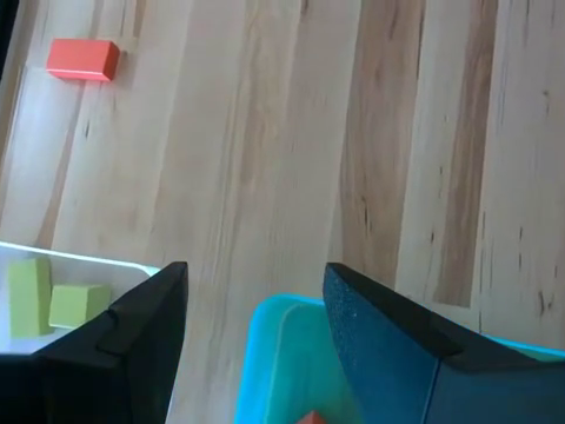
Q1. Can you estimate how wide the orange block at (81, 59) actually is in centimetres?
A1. I'd estimate 3.4 cm.

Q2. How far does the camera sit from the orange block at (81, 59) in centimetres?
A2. Estimated at 32.2 cm.

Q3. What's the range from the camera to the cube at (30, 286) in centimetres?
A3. The cube at (30, 286) sits about 30.1 cm away.

